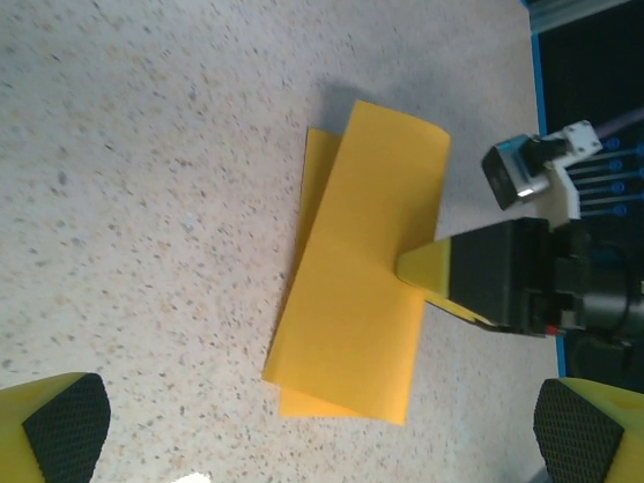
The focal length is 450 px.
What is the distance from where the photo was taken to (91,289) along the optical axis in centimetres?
19.8

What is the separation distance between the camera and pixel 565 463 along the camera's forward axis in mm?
84

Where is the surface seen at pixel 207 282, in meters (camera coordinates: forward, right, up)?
(0.243, -0.062, -0.022)

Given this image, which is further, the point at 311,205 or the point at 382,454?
the point at 382,454

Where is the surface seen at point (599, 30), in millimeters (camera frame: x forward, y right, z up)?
(746, 465, 353)

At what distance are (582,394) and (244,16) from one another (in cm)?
27.7

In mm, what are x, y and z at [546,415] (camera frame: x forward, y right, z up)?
(91, 45, -35)

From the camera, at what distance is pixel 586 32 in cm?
75.8

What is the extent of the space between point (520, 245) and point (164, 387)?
0.207m

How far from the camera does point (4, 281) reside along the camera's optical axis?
0.569ft

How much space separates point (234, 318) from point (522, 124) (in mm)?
589

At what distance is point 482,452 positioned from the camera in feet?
1.572

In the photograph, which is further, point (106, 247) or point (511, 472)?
point (511, 472)

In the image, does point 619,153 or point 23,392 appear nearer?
point 23,392

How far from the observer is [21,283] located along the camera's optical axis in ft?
0.583

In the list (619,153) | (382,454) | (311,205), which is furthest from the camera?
(619,153)

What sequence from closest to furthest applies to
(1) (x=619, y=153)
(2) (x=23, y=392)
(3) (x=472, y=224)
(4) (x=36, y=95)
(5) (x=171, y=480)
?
(2) (x=23, y=392), (4) (x=36, y=95), (5) (x=171, y=480), (3) (x=472, y=224), (1) (x=619, y=153)

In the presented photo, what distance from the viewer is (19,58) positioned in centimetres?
18.3

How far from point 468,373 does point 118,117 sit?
1.341ft

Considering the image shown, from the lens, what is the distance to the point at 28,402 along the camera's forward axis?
76 mm

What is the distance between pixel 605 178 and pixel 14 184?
31.77 inches

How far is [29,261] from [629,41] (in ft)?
2.882

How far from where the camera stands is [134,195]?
0.216 m
